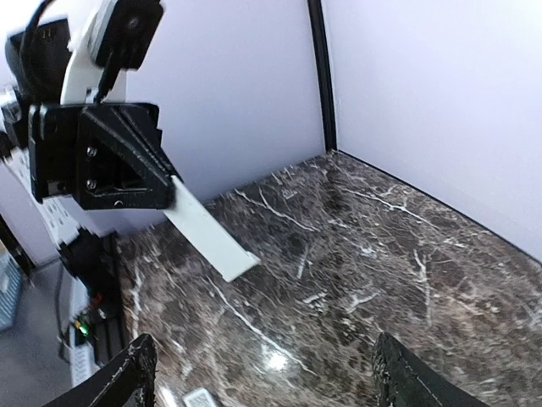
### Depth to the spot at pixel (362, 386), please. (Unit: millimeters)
approx. 320 millimeters

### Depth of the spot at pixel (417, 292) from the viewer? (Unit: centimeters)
approx. 42 centimeters

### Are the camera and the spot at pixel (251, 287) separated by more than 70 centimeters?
nope

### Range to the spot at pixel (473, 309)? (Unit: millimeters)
approx. 361 millimeters

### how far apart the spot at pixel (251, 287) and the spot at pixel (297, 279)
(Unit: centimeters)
approx. 8 centimeters

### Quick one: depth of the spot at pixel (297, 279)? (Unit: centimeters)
approx. 50 centimeters

